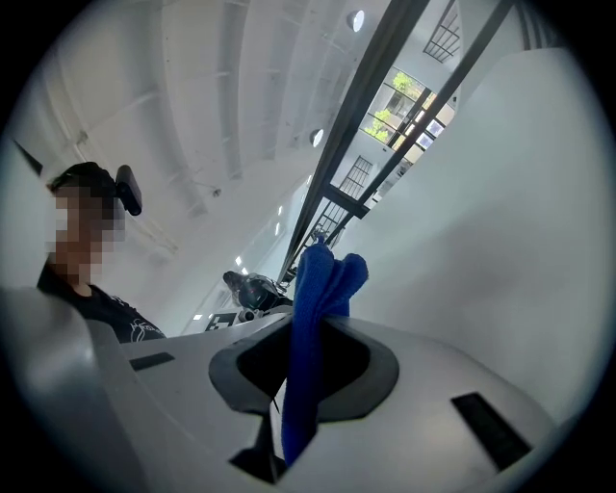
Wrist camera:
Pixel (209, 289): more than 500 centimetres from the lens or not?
No.

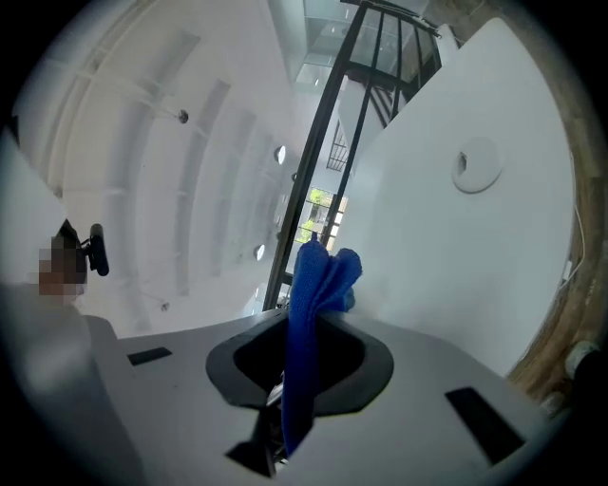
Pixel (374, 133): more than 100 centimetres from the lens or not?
Yes.

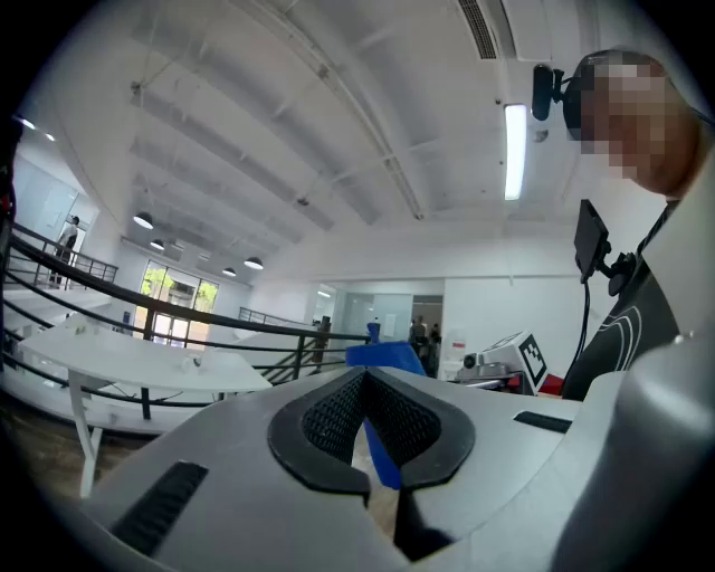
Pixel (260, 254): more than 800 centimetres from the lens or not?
No.

